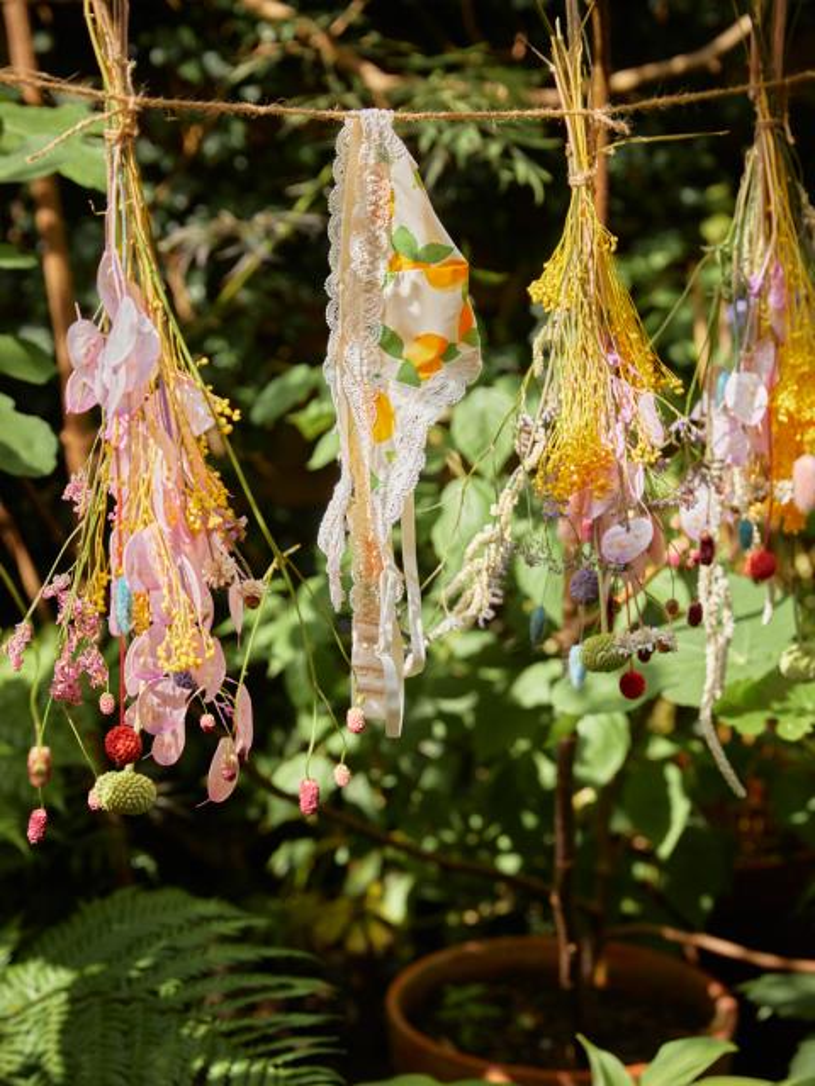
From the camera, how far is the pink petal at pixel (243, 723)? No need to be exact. 121 centimeters
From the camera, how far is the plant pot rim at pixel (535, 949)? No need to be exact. 191 centimeters
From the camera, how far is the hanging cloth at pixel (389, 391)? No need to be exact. 125 centimeters
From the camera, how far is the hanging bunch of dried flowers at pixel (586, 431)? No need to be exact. 126 centimeters
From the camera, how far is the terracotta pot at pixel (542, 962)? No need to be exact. 191 centimeters
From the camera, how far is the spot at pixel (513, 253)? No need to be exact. 234 centimeters
